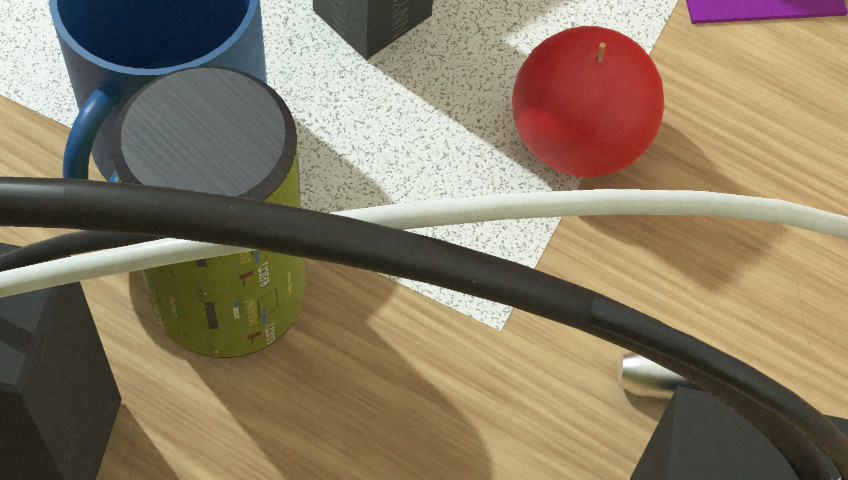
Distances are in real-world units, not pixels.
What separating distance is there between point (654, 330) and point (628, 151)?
1.017 feet

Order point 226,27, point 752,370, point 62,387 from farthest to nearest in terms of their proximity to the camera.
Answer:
point 226,27
point 62,387
point 752,370

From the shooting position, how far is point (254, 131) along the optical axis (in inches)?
19.46

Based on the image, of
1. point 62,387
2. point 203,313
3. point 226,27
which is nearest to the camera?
point 62,387

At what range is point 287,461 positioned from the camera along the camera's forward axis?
56.2 cm

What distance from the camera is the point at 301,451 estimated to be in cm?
56.5

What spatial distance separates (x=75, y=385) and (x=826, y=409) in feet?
1.010

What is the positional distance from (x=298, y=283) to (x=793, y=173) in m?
0.240

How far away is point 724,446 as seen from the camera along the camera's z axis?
47.1cm

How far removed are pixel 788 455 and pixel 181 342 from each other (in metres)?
0.272

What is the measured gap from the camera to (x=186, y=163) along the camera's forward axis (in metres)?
0.486

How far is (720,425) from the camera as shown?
47.5cm

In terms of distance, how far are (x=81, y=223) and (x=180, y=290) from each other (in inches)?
11.12

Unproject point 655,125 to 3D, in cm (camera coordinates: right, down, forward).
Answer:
(10.1, -5.0, 60.5)

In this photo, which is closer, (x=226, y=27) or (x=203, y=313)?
(x=203, y=313)

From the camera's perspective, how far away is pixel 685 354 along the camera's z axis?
29.9cm

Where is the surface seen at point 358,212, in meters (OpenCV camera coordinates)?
(-0.013, -0.005, 0.272)

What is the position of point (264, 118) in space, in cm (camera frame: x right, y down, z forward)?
(-5.7, -4.4, 49.7)

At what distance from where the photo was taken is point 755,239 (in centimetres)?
62.5

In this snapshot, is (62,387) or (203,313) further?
(203,313)

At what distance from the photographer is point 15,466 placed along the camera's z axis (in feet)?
1.655

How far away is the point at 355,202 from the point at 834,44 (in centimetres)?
25.3
